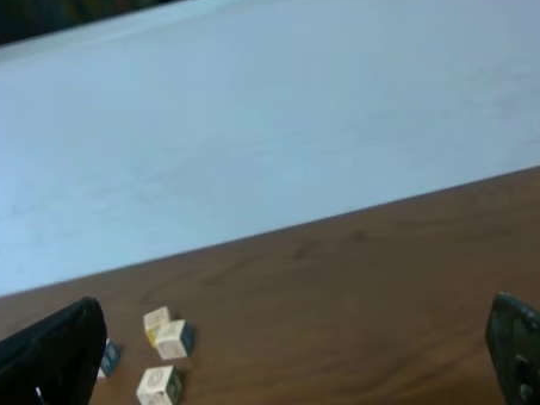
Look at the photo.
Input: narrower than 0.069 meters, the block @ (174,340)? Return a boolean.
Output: true
